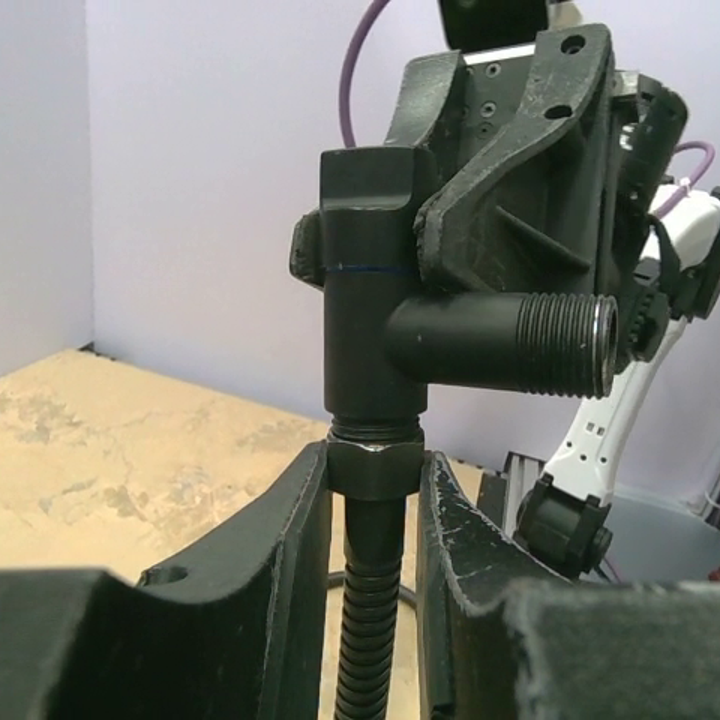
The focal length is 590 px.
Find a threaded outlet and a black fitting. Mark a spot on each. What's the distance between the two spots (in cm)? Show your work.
Threaded outlet: pixel (566, 330), depth ≈ 10.7 cm
Black fitting: pixel (495, 341), depth ≈ 11.2 cm
Gap in the image plane ≈ 1.2 cm
Depth gap = 11.2 - 10.7 = 0.5 cm
Straight-line distance = √(gap in the image plane² + depth gap²) = √(1.2² + 0.5²) = 1.3 cm
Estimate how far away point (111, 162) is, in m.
0.90
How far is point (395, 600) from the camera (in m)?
0.14
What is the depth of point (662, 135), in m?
0.26
